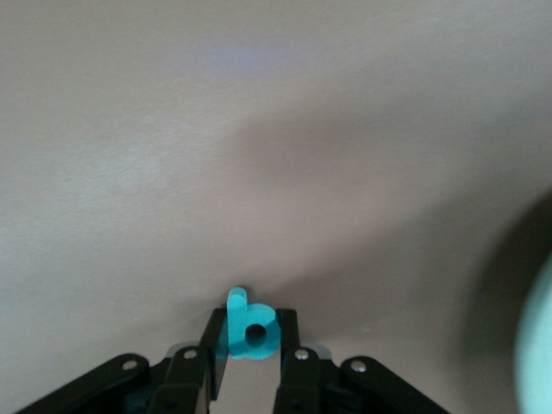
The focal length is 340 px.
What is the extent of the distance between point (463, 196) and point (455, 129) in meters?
0.029

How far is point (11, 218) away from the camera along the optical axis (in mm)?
156

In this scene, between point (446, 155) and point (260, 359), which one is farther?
point (260, 359)

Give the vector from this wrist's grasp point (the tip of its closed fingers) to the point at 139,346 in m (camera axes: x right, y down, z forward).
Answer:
(-0.059, 0.009, 0.002)

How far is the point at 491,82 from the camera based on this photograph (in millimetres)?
136

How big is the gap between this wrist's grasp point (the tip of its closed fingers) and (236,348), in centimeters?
1.9

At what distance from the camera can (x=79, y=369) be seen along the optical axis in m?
0.170

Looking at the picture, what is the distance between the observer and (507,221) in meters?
0.146

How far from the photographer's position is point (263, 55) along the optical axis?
0.453ft

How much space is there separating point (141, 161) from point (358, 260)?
10.7cm

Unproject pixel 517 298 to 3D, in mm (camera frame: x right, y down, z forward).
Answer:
(110, 41, 151)

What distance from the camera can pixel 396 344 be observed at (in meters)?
0.159

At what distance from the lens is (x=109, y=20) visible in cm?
13.8

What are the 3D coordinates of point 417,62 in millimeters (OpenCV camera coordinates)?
(57, -60, 136)

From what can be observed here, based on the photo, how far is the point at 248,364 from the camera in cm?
16.5

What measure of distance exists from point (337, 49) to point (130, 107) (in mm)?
91

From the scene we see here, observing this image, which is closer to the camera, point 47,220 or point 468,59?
point 468,59

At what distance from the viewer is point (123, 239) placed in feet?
0.510

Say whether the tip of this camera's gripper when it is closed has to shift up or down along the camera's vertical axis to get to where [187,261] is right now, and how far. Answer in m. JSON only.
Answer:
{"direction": "up", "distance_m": 0.035}

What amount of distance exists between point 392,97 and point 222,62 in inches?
2.84

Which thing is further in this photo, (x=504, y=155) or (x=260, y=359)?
(x=260, y=359)

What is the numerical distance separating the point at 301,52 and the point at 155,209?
0.306 feet

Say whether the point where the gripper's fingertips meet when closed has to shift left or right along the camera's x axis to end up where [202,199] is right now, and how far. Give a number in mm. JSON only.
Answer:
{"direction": "left", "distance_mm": 23}

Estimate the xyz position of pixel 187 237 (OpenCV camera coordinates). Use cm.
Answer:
(-4.2, 1.3, 15.4)

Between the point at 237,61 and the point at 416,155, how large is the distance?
86 mm
